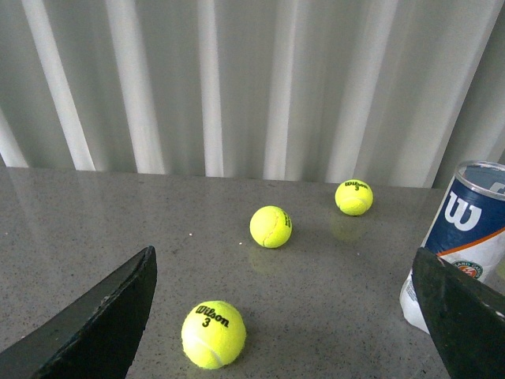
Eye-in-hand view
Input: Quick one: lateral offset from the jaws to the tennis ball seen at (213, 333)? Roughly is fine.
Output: 47 millimeters to the left
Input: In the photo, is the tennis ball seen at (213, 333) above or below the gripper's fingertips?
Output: below
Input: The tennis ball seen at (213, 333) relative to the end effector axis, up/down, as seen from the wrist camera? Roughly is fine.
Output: 207 millimeters down
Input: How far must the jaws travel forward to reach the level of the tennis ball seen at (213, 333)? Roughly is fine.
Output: ~124 millimeters
